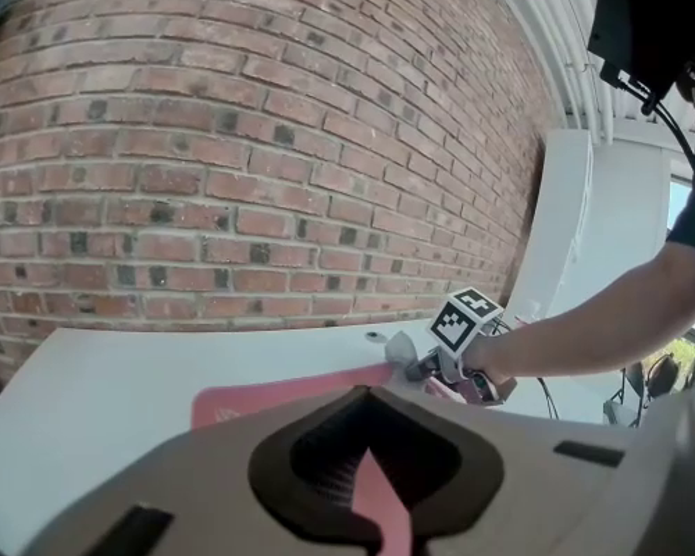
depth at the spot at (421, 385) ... 33.8 centimetres
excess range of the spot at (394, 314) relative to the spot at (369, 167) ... 19.8 centimetres
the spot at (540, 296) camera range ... 90.1 centimetres
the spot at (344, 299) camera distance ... 54.5 centimetres
